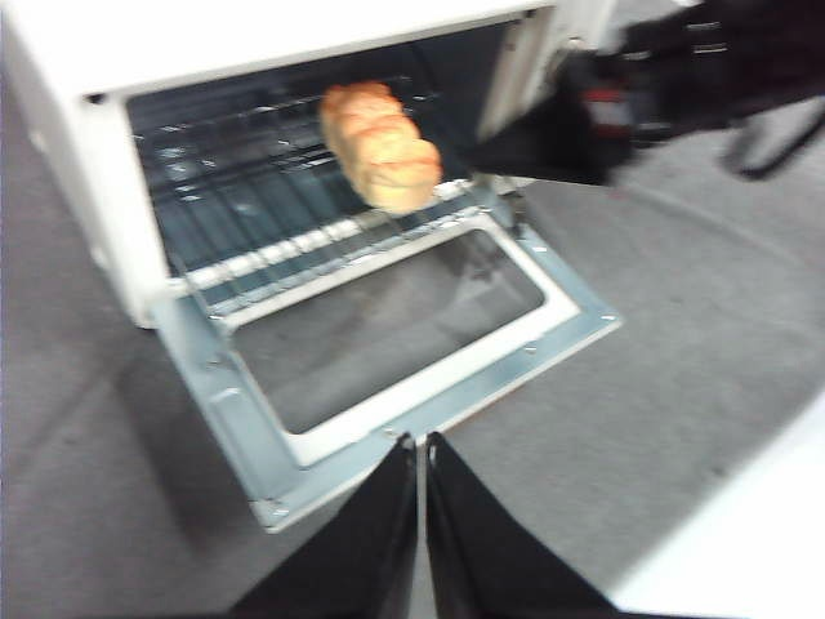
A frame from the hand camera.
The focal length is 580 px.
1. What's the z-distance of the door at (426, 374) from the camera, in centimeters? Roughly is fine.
Around 38 cm.
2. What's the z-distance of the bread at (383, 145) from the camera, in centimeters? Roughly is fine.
Around 40 cm.
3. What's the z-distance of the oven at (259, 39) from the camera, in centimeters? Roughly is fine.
Around 28 cm.
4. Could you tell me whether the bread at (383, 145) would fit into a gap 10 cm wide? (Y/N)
Y
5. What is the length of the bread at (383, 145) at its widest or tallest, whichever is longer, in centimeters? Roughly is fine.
Approximately 12 cm.
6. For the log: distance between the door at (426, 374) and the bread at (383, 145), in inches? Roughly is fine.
It's about 6 in.
